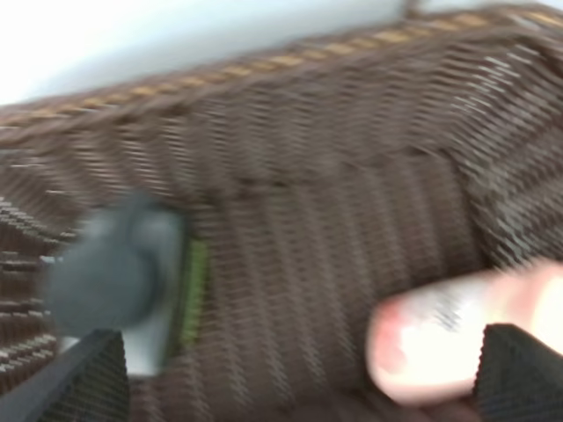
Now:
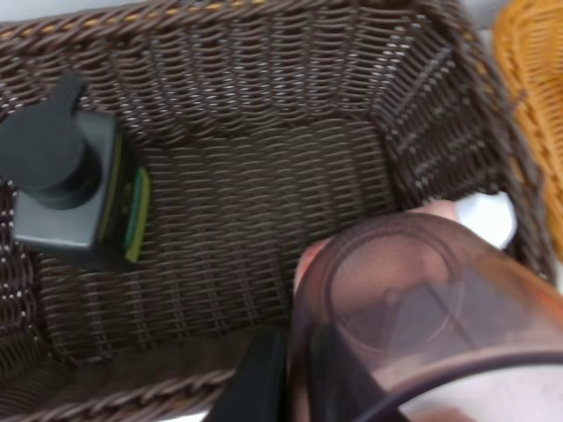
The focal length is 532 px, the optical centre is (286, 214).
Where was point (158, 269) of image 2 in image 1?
[218, 341]
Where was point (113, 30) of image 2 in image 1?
[159, 98]
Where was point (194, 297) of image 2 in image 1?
[260, 372]
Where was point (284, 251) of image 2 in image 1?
[355, 315]
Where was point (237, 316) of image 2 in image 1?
[308, 392]
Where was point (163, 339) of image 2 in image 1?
[229, 421]
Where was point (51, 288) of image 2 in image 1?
hidden
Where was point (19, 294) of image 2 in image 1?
hidden
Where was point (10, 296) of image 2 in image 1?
hidden
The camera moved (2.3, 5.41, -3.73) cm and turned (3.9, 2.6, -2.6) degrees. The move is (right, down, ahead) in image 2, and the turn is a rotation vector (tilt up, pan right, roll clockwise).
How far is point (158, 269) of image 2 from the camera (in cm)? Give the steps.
Match in image 1: (218, 341)
Lens distortion: small
With the camera's turn undone = (218, 341) rotated by (-3.9, -2.6, 2.6) degrees = (185, 377)
Disparity in y = 377 - 269 = 108 px
Pixels from centre = 377 - 214 = 163 px
Depth = (focal length · move down - pixels from centre · move ahead) / disparity = (532 · 5.41 - 163 · (-3.73)) / 108 = (2878.12 - (-607.99)) / 108 = 3486.11 / 108 = 32.3 cm
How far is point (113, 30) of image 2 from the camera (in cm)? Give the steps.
Match in image 1: (159, 98)
Lens distortion: small
With the camera's turn undone = (159, 98) rotated by (-3.9, -2.6, 2.6) degrees = (140, 128)
Disparity in y = 128 - 30 = 98 px
Pixels from centre = 128 - 214 = -86 px
Depth = (focal length · move down - pixels from centre · move ahead) / disparity = (532 · 5.41 - (-86) · (-3.73)) / 98 = (2878.12 - 320.78) / 98 = 2557.34 / 98 = 26.1 cm
